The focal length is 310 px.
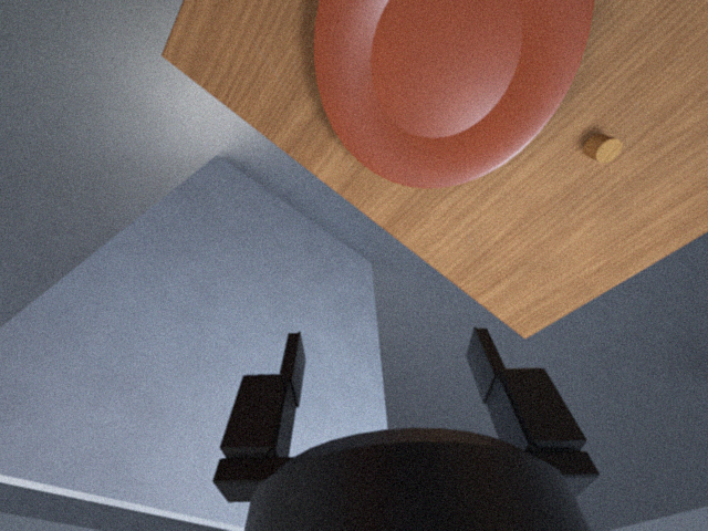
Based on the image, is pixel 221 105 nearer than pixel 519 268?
No

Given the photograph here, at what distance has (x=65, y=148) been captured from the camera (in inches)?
35.85

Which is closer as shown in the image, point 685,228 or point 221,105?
point 685,228

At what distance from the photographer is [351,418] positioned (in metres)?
0.609

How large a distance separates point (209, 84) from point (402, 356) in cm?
139.1

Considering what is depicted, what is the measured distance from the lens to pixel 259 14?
0.868 feet

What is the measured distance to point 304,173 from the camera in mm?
960

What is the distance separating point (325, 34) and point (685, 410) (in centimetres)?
271.2

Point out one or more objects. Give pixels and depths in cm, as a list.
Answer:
- plate (445, 80): 29.1 cm
- cylinder (602, 147): 31.1 cm

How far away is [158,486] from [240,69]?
18.12 inches

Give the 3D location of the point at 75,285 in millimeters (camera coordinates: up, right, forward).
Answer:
(-29, -393, 433)

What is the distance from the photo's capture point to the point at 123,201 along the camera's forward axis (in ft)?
3.311

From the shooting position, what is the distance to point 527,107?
0.298m

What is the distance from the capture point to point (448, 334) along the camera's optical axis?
1397 millimetres

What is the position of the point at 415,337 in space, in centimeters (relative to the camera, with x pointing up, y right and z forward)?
(-33.3, 28.2, 140.8)

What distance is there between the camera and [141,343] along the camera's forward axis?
0.441 m

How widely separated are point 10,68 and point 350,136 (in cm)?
107.9

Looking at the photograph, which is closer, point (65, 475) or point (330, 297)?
point (65, 475)
